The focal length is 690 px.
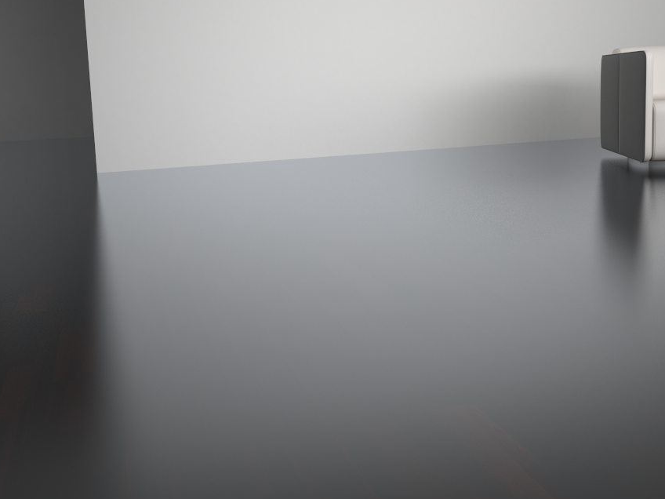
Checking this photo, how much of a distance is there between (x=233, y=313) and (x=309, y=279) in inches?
12.6

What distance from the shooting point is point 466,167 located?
13.8ft

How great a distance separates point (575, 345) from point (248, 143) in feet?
12.3

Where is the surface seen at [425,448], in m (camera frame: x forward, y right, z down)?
(1.08, 0.14, 0.30)

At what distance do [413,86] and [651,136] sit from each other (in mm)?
1976

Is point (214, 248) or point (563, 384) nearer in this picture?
point (563, 384)

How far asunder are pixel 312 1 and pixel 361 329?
3.80 metres

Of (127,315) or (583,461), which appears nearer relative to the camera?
(583,461)

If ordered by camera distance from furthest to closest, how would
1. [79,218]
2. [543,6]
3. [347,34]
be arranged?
[543,6], [347,34], [79,218]

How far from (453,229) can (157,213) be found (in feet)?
4.38

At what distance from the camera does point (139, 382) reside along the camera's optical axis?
4.43 feet

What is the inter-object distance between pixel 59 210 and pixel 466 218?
1.88 metres

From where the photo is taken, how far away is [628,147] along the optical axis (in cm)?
397

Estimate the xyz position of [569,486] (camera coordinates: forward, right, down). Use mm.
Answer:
(976, 319, 315)

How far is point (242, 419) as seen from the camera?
1.19m

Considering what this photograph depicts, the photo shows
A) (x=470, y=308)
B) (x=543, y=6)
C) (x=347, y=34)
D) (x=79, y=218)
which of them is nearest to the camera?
(x=470, y=308)

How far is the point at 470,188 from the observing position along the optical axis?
3423 millimetres

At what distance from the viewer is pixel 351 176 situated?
4.03 metres

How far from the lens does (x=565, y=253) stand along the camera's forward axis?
7.07 ft

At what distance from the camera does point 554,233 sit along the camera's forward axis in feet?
7.93

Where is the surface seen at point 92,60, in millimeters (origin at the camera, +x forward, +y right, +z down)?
(4463, -1596, -1251)

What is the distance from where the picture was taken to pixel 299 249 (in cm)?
232
